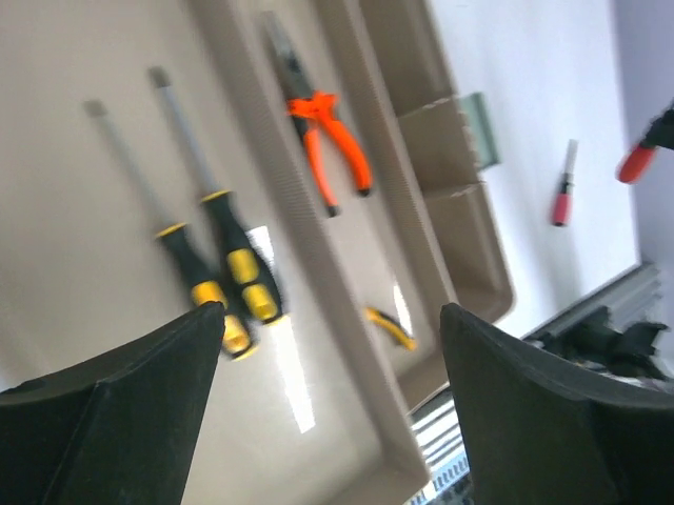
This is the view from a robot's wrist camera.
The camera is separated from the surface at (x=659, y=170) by 82.4 centimeters.
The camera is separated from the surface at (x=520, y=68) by 64.4 centimeters.
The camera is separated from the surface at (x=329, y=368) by 28.7 centimeters.
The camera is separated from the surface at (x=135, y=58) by 21.4 centimeters.
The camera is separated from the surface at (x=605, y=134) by 77.2 centimeters.
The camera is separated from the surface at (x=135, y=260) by 22.2 centimeters.
